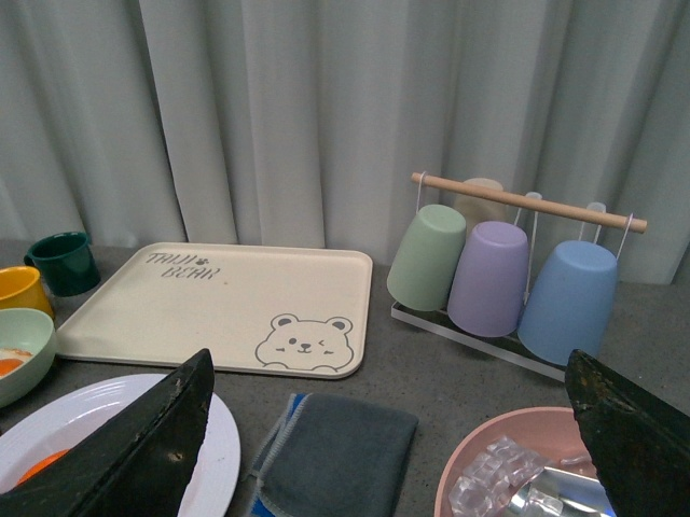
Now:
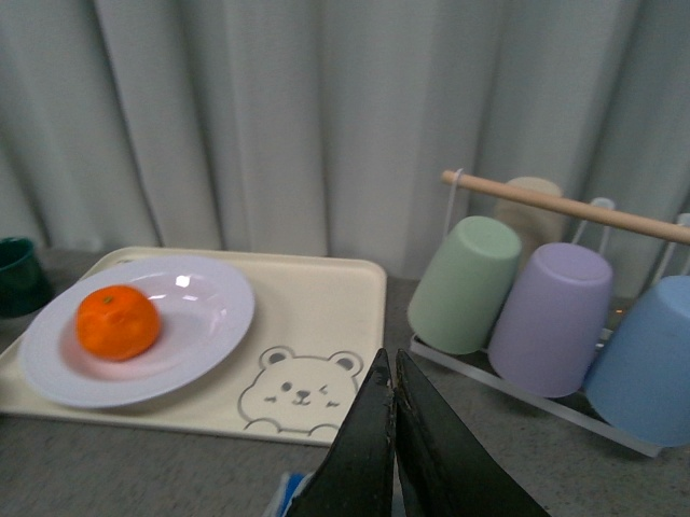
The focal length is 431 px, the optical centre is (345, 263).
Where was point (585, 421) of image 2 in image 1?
[522, 361]
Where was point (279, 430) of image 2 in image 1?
[288, 368]
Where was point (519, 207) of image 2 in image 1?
[471, 200]
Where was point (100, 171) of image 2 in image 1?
[140, 178]
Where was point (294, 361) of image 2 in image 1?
[298, 323]
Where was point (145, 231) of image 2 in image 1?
[173, 228]
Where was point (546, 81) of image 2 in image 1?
[492, 104]
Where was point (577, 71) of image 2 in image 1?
[514, 97]
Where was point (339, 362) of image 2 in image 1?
[333, 324]
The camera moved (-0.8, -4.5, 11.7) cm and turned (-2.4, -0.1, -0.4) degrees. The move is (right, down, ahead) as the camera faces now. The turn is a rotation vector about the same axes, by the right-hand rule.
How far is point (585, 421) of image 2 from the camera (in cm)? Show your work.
In image 1: (522, 361)
Lens distortion: small
Corrected for the turn = (522, 361) rotated by (2.4, 0.1, 0.4) degrees = (521, 343)
Parallax in y = 343 − 421 = -78 px
Pixels from centre = 343 − 263 = 80 px
Depth = (focal length × move down − pixels from centre × move ahead) ÷ parallax = (431 × (-4.5) − 80 × 11.7) ÷ (-78) = (-1939.5 − 936) ÷ (-78) = -2875.5 ÷ (-78) = 36.9 cm
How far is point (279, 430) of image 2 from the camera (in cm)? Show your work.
In image 1: (288, 368)
Lens distortion: small
Corrected for the turn = (288, 368) rotated by (2.4, 0.1, 0.4) degrees = (289, 349)
Parallax in y = 349 − 430 = -81 px
Pixels from centre = 349 − 263 = 86 px
Depth = (focal length × move down − pixels from centre × move ahead) ÷ parallax = (431 × (-4.5) − 86 × 11.7) ÷ (-81) = (-1939.5 − 1006.2) ÷ (-81) = -2945.7 ÷ (-81) = 36.4 cm
